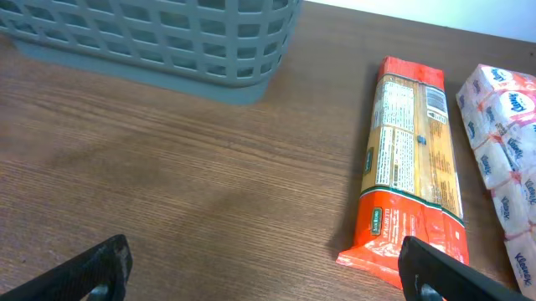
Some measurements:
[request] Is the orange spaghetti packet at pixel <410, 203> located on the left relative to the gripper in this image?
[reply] No
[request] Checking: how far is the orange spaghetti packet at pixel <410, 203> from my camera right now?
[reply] 21.5 cm
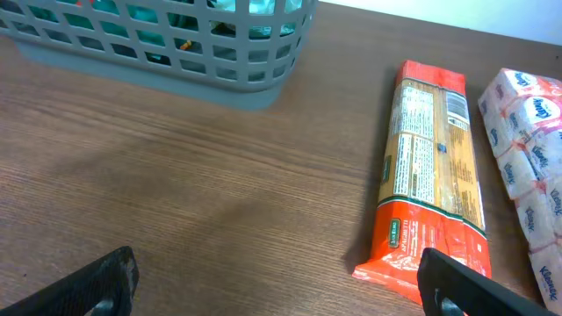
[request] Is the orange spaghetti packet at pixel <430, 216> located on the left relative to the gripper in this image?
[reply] No
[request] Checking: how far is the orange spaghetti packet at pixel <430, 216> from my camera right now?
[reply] 21.4 cm
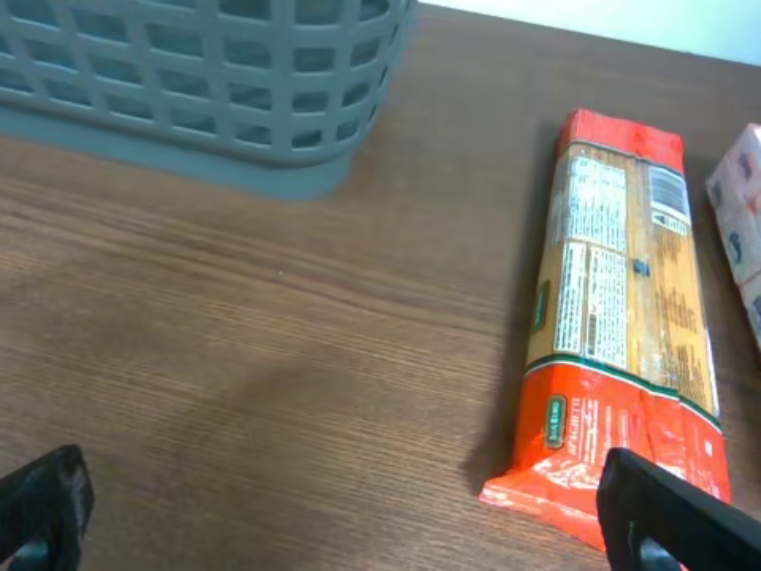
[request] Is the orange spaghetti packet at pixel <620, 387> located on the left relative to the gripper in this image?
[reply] No
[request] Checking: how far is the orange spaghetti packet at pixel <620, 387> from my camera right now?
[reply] 21.5 cm
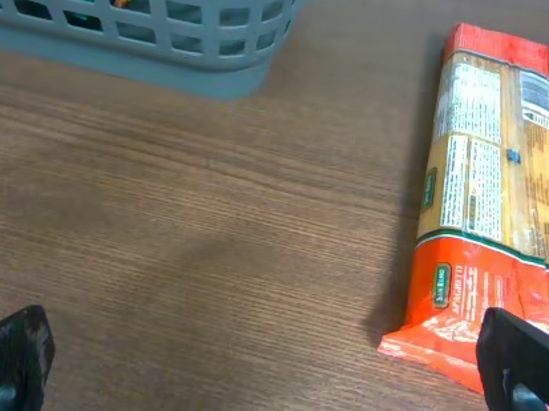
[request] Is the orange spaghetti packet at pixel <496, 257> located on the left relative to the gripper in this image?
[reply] No
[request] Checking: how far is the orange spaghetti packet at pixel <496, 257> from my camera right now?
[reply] 21.5 cm
